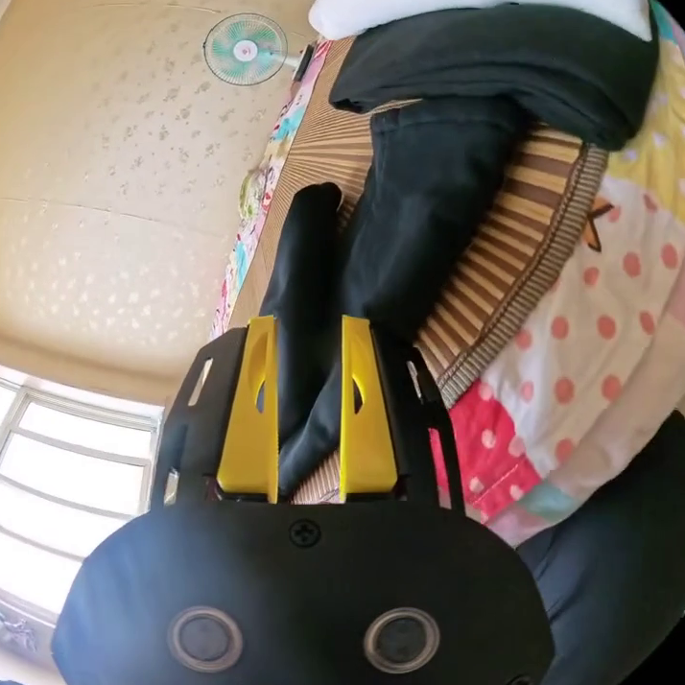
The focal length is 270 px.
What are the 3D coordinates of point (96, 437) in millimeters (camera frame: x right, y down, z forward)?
(-1994, 843, 1538)

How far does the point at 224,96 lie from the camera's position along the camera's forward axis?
1.004 metres

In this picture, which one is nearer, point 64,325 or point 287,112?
point 287,112

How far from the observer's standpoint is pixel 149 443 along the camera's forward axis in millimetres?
1801

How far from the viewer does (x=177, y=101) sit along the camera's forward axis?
3.021 feet

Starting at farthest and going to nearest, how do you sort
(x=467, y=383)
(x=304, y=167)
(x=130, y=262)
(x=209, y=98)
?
(x=130, y=262), (x=209, y=98), (x=304, y=167), (x=467, y=383)

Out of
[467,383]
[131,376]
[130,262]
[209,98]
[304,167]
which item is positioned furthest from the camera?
[131,376]

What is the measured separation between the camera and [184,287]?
1.653 metres

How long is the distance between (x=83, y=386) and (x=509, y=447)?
268.0cm

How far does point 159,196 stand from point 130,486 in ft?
6.823

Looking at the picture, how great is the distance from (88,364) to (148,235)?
1397 mm

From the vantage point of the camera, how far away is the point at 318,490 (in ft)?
0.676

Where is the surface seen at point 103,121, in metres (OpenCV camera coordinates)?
(-1.329, -1.275, 0.786)

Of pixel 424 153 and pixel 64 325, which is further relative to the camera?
pixel 64 325

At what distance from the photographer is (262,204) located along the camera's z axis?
1.061 meters

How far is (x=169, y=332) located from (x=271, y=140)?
1.577 meters

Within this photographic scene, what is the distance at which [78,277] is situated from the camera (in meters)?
1.281

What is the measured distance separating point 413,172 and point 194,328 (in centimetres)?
210.4

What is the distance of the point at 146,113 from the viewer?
887mm

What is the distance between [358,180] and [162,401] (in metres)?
2.330

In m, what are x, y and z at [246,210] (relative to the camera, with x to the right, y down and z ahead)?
(-0.468, -0.657, 1.175)

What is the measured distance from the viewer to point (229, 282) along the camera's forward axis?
142.4 cm

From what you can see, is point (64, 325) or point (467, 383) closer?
point (467, 383)
